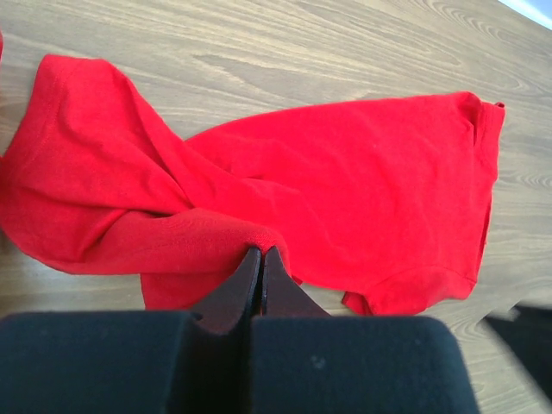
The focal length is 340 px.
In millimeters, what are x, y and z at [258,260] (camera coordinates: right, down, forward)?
(-7, 18, 124)

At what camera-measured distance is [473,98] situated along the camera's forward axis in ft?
1.52

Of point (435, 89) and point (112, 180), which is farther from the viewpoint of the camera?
point (435, 89)

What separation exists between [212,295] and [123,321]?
0.06 metres

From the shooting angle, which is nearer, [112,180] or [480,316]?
[112,180]

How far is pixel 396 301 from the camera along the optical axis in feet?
1.16

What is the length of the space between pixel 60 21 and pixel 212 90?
12.7cm

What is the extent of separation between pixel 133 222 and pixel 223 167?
9.2 cm

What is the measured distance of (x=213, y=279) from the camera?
167mm

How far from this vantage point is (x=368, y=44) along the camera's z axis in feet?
1.35

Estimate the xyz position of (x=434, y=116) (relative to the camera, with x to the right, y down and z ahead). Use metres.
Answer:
(0.202, -0.122, 0.435)

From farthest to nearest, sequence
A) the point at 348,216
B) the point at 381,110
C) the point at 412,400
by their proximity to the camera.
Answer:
the point at 381,110, the point at 348,216, the point at 412,400

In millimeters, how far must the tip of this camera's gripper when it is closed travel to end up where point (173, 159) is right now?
158

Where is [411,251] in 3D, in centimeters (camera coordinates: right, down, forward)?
(15.3, 4.6, 38.6)

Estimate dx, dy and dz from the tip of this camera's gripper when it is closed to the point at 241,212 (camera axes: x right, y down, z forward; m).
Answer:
(-0.026, -0.017, 0.145)

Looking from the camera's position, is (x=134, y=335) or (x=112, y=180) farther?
(x=112, y=180)

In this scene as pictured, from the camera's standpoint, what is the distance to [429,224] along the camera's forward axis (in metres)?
0.41

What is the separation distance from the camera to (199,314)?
0.08 m

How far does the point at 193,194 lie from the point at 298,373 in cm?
25.7

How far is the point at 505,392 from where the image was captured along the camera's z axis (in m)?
0.46

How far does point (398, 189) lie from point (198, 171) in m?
0.23

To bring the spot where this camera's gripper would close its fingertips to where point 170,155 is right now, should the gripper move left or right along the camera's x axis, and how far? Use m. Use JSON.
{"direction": "left", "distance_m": 0.081}

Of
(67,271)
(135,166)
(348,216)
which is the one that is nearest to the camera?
(67,271)

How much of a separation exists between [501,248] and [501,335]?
10.12 inches

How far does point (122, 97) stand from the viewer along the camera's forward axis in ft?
0.87

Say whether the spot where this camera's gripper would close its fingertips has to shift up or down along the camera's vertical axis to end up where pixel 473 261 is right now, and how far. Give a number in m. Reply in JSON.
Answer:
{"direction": "down", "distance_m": 0.048}

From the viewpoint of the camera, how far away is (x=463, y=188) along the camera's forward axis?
1.460 ft
